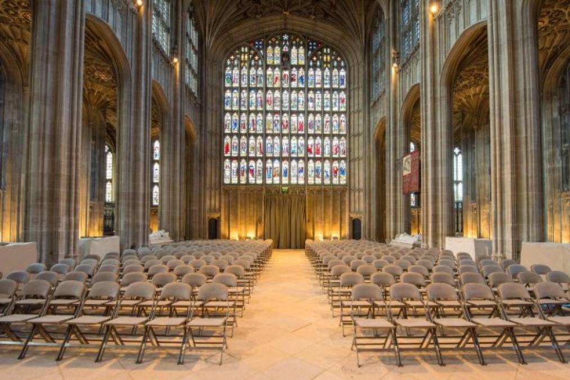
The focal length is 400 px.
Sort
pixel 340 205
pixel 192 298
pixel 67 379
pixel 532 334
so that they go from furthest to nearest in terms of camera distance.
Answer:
pixel 340 205
pixel 192 298
pixel 532 334
pixel 67 379

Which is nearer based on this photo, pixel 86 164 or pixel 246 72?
pixel 86 164

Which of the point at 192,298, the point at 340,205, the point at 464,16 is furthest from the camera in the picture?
the point at 340,205

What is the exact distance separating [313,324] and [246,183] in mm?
29157

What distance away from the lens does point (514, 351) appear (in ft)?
20.1

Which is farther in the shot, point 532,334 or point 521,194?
point 521,194

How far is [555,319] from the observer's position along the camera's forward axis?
241 inches

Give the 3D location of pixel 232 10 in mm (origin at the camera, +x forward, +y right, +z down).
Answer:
(35406, -4719, -15964)

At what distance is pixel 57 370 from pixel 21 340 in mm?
1456

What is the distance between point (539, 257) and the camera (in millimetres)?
11141

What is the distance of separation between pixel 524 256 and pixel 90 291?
11546 mm

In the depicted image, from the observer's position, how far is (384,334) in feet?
23.4

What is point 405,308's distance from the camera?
7051mm

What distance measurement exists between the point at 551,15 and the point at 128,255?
2010cm

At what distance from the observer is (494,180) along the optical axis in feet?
44.8

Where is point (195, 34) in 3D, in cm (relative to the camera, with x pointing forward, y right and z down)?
(3303, -745, -1293)

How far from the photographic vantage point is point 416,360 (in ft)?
19.0

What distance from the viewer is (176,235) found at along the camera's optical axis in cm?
2575

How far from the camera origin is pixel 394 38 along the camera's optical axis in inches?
1066

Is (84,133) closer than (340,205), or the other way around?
(84,133)

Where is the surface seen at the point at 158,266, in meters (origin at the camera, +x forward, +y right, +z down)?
(9.36, -2.97, 1.80)

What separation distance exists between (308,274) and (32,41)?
12387 mm

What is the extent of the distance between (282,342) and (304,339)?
0.41 m
